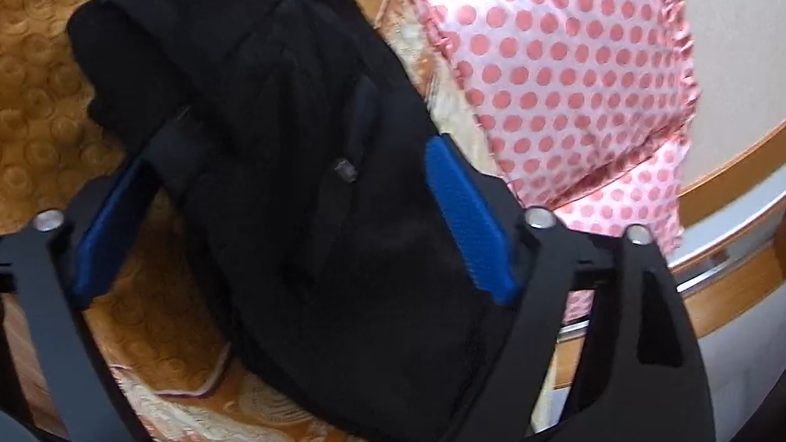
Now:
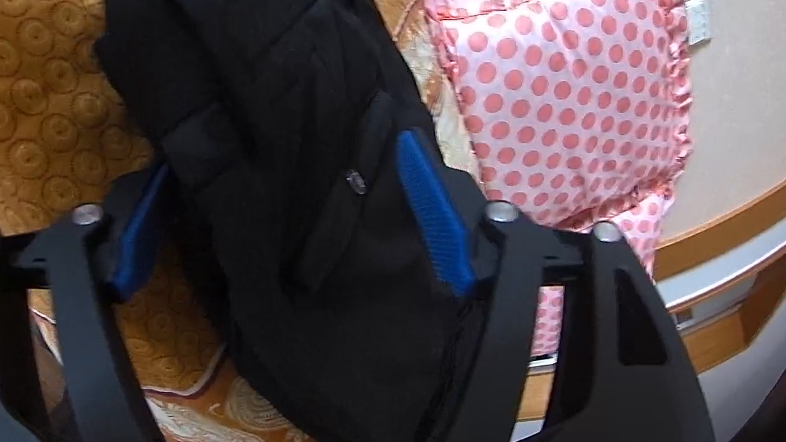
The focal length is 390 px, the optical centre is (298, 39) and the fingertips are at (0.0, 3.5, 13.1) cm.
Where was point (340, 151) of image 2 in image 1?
[326, 142]
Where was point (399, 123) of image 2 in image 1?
[386, 107]
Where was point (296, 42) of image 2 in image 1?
[264, 40]
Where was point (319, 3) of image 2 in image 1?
out of view
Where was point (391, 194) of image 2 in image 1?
[388, 178]
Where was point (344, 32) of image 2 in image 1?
[317, 24]
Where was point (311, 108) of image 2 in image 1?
[289, 102]
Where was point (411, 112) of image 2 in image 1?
[400, 94]
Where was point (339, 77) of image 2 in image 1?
[315, 68]
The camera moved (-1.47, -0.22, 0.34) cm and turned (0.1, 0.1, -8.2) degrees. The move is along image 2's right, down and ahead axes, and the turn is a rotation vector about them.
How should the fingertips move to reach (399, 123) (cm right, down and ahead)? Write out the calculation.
In image 1: (386, 107)
Lens distortion: too large to triangulate
Depth: about 21.1 cm
Right of the camera: about 5.6 cm
Down from the camera: about 4.7 cm
From the fingertips = (right, down, depth) - fingertips = (5.6, 4.7, 21.1) - (0.0, 3.5, 13.1) = (5.6, 1.2, 8.0) cm
Between the fingers? no
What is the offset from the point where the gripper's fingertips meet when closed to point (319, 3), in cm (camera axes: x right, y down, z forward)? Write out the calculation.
In image 1: out of view, so can't triangulate
Depth: about 18.0 cm
Right of the camera = (x - centre x) * depth / focal length = (319 - 298) * 18.0 / 390 = 1.0 cm
Down from the camera = (y - centre y) * depth / focal length = (3 - 39) * 18.0 / 390 = -1.7 cm
From the fingertips = (right, down, depth) - fingertips = (1.0, -1.7, 18.0) - (0.0, 3.5, 13.1) = (1.0, -5.2, 4.9) cm
Between the fingers? no
